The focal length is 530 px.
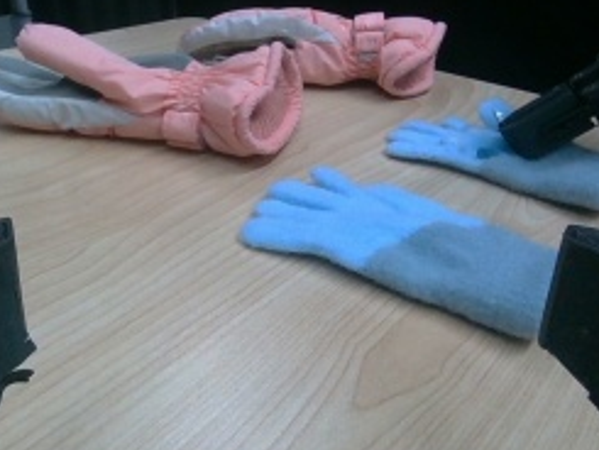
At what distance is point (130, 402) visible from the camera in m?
0.16

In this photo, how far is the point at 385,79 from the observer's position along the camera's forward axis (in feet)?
1.33

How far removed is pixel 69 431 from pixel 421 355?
0.12 meters

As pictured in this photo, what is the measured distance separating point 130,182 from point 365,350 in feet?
0.52

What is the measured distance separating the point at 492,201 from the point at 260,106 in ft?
0.44

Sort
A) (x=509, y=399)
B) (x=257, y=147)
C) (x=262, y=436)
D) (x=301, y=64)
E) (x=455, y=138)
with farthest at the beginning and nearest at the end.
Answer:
(x=301, y=64) > (x=455, y=138) > (x=257, y=147) > (x=509, y=399) > (x=262, y=436)

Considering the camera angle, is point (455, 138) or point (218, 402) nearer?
point (218, 402)

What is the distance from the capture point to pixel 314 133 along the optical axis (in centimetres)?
35.2

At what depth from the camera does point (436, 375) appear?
180 millimetres

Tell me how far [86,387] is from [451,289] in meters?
0.13

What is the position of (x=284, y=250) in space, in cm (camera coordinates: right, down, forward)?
(-0.7, 1.1, 22.9)

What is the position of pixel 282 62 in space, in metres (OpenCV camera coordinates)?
(-0.011, -0.097, 0.318)

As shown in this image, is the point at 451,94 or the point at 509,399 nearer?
the point at 509,399

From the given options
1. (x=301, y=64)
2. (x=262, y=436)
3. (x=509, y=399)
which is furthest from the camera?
(x=301, y=64)

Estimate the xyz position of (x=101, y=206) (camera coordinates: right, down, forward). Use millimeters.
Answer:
(-97, -9, 250)

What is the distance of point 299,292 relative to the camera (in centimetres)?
21.1

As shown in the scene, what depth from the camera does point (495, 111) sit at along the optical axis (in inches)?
14.37

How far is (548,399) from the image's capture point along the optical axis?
6.98 inches

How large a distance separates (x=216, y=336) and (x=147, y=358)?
0.03m

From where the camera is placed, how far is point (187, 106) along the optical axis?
0.29 m

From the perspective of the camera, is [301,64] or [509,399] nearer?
[509,399]

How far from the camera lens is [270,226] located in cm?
23.7

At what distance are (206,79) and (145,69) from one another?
38mm
